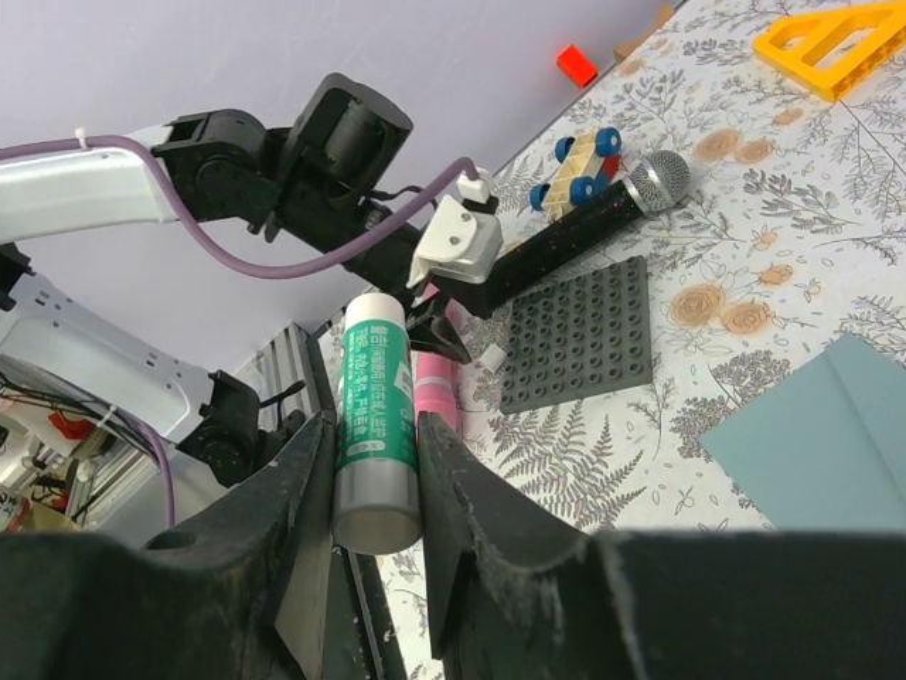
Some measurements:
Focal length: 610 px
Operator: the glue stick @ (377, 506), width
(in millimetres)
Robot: Approx. 16 mm.
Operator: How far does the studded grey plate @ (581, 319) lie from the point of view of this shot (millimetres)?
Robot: Approx. 520 mm.
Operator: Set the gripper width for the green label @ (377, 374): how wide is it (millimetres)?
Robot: Approx. 17 mm.
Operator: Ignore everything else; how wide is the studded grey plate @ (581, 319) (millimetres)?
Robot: Approx. 125 mm.
